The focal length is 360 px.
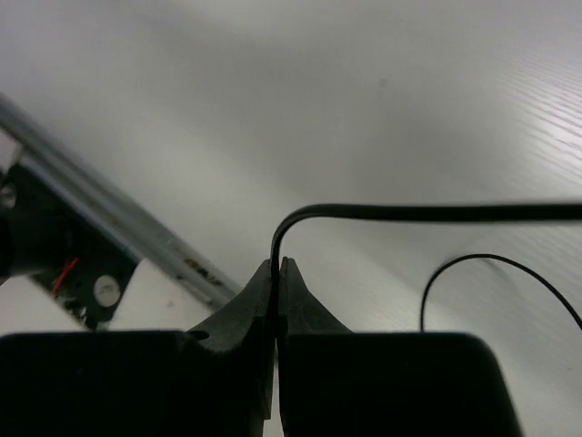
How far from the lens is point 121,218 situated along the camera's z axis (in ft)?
1.111

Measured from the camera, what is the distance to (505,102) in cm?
22.1

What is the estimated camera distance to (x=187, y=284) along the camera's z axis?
0.313 m

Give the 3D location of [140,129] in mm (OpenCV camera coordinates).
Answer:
(-139, -83, 326)

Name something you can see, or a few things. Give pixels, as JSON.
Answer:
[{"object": "thin black cable", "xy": [409, 212]}]

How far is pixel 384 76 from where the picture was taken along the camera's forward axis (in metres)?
0.247

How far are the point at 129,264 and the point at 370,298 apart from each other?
0.220 m

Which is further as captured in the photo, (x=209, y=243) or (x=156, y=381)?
(x=209, y=243)

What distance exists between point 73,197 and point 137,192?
8.2 centimetres

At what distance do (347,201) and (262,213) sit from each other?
6.9 centimetres

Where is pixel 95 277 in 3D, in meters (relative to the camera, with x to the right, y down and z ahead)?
(-0.191, 0.054, 0.345)

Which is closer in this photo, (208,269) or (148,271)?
(208,269)

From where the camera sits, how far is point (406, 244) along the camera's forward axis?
0.805ft

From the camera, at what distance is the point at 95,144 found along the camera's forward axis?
0.347m

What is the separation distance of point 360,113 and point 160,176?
0.182 metres

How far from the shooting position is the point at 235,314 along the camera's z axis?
0.291 feet

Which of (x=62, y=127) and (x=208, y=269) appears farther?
(x=62, y=127)

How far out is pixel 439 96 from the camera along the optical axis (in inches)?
9.23
